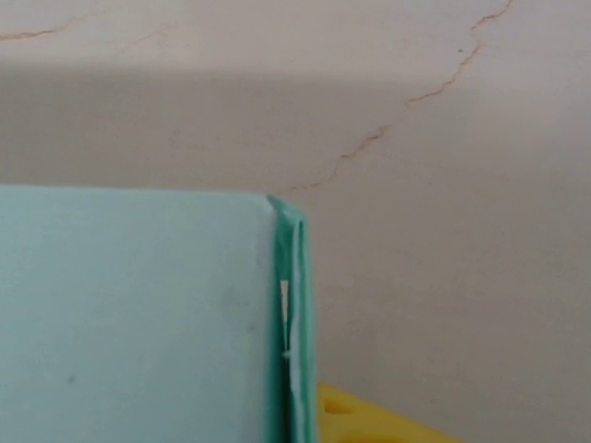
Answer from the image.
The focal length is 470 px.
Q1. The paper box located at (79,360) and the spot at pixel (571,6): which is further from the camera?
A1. the spot at pixel (571,6)

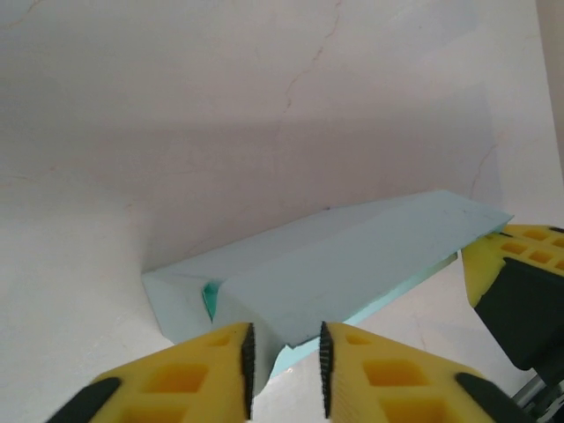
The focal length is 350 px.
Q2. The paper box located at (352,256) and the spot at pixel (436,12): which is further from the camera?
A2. the spot at pixel (436,12)

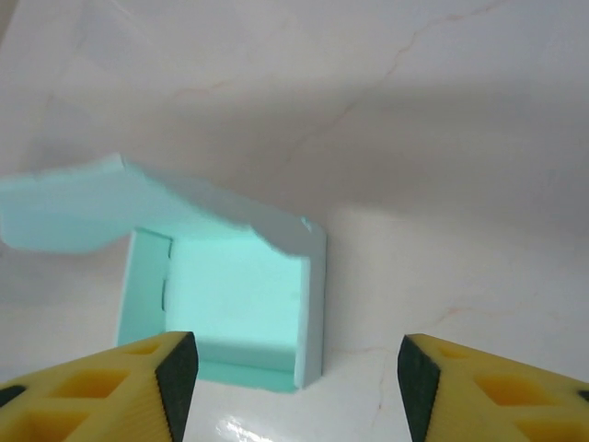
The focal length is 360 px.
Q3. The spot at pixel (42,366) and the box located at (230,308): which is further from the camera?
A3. the spot at pixel (42,366)

